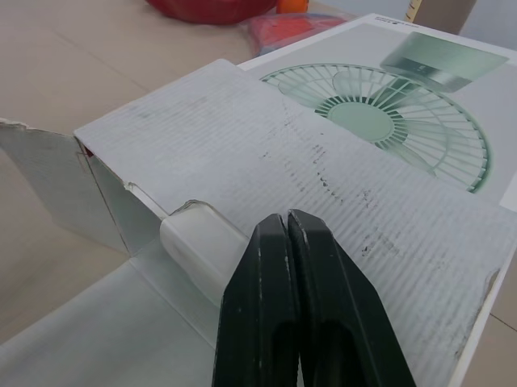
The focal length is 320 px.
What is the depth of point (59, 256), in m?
0.177
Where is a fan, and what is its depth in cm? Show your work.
Position in the image: (388, 109)
Opposite edges: (302, 65), (489, 161)
Apparent span = sqrt((489 - 302)^2 + (161 - 65)^2) = 210 px
Actual span: about 10.4 cm
Depth = focal length * actual span / apparent span = 320 * 10.4 / 210 = 15.8 cm
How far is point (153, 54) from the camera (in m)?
0.360
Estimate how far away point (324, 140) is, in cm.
13.2
